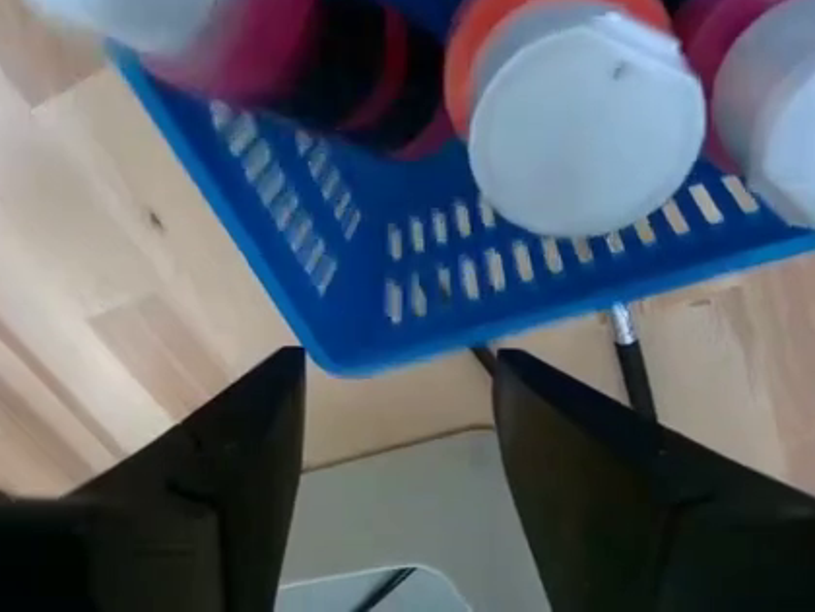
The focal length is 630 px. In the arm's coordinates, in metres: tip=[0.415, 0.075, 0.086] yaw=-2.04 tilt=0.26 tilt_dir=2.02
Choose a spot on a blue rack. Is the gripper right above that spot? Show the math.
Blue rack: pixel (404, 278)
Spot straight below the gripper: (429, 163)
Error right in the picture ≈ -0.004 m
Error up in the picture ≈ -0.022 m
Picture right, in the arm's axes = (cos(yaw), sin(yaw)) = (cos(-2.04), sin(-2.04)) = (-0.452, -0.892)
Picture up, in the arm's axes = (-sin(yaw), cos(yaw)) = (0.892, -0.452)
Move = error right × picture right + error up × picture up = -0.004 × (-0.452, -0.892) + (-0.022) × (0.892, -0.452) = (-0.018, 0.014) m
New position = tip + move = (0.415, 0.075) + (-0.018, 0.014) = (0.397, 0.089) m
Distance to move = √((-0.018)² + 0.014²) = 0.023 m
Lined up (within 0.02 m)? 0.023 ≥ 0.02, so no
